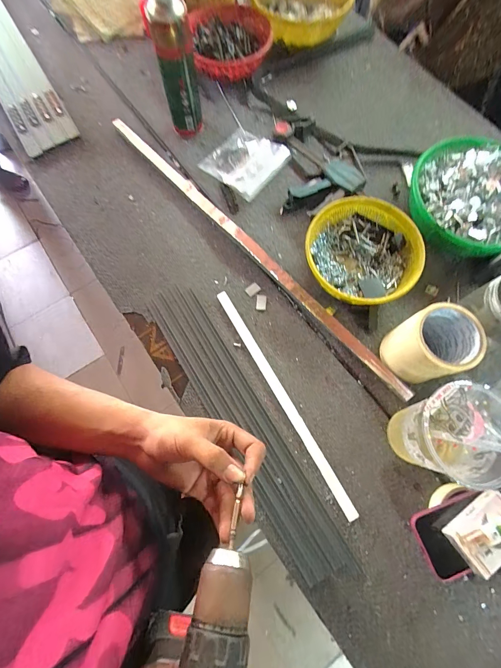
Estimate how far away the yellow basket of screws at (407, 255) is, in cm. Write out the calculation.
Edges: (304, 250), (425, 250)
Actual span ≈ 20.5 cm
Span in the image = 425 - 304 = 121 px
Focal length ≈ 310 px
Distance = focal length · actual span / span in the image = 310 · 20.5 / 121 = 52.5 cm
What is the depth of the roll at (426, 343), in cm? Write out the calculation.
Edges: (380, 343), (487, 343)
Actual span ≈ 15.8 cm
Span in the image = 487 - 380 = 107 px
Distance = focal length · actual span / span in the image = 310 · 15.8 / 107 = 45.8 cm
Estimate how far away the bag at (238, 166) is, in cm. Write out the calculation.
Edges: (282, 144), (236, 193)
Actual span ≈ 13.3 cm
Span in the image = √((282 - 236)² + (193 - 144)²) = 67 px
Distance = focal length · actual span / span in the image = 310 · 13.3 / 67 = 61.5 cm
